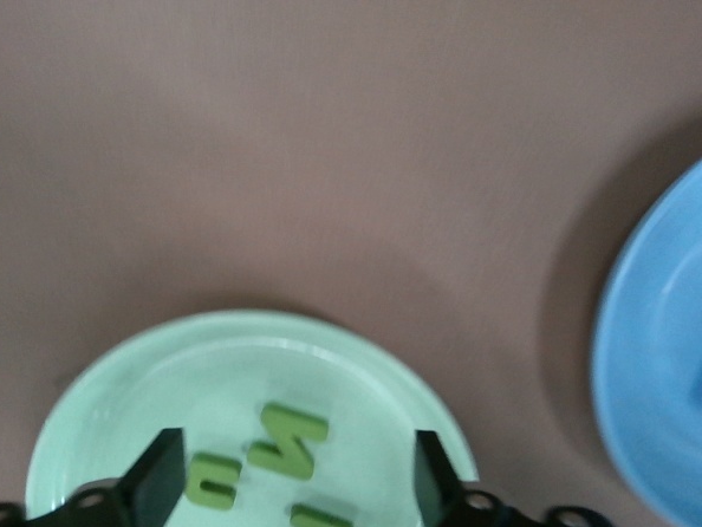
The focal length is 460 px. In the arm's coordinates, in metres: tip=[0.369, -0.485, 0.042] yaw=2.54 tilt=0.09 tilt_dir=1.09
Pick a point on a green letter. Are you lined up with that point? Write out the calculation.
Green letter: pixel (288, 425)
Where the gripper would land: (303, 409)
Offset right in the image ≈ -0.006 m
Offset up in the image ≈ -0.007 m
Image right, in the arm's axes = (cos(yaw), sin(yaw)) = (cos(2.54), sin(2.54)) = (-0.824, 0.566)
Image up, in the arm's axes = (-sin(yaw), cos(yaw)) = (-0.566, -0.824)
Move = offset right · image right + offset up · image up = -0.006 · (-0.824, 0.566) + (-0.007) · (-0.566, -0.824) = (0.009, 0.002) m
Goal = tip + move = (0.369, -0.485) + (0.009, 0.002) = (0.378, -0.483) m
Distance to move = √(0.009² + 0.002²) = 0.009 m
Lined up (within 0.02 m)? 0.009 < 0.02, so yes
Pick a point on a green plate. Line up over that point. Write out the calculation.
Green plate: pixel (203, 375)
Where the gripper would land: (303, 409)
Offset right in the image ≈ -0.045 m
Offset up in the image ≈ 0.015 m
Image right, in the arm's axes = (cos(yaw), sin(yaw)) = (cos(2.54), sin(2.54)) = (-0.824, 0.566)
Image up, in the arm's axes = (-sin(yaw), cos(yaw)) = (-0.566, -0.824)
Move = offset right · image right + offset up · image up = -0.045 · (-0.824, 0.566) + 0.015 · (-0.566, -0.824) = (0.029, -0.038) m
Goal = tip + move = (0.369, -0.485) + (0.029, -0.038) = (0.398, -0.523) m
Distance to move = √(0.029² + (-0.038)²) = 0.048 m
Lined up to begin with (within 0.02 m)? 0.048 ≥ 0.02, so no
